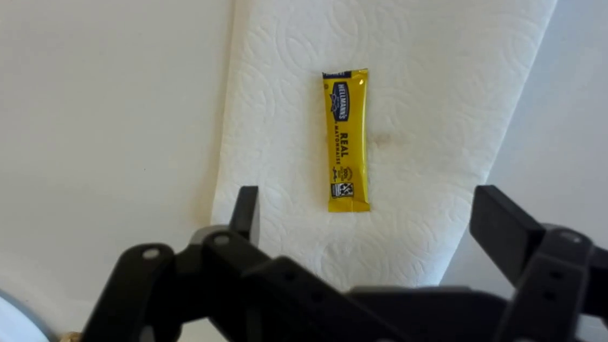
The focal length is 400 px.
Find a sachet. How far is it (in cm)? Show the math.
Location: (348, 141)
Opposite edges: (345, 71), (347, 212)
Apparent span = √((347 − 345)² + (212 − 71)²) = 141 px
Actual span ≈ 9.9 cm
Depth = focal length × actual span ÷ apparent span = 400 × 9.9 ÷ 141 = 28.1 cm
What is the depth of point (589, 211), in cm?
25.9
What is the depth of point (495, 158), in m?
0.244
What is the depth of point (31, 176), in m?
0.326
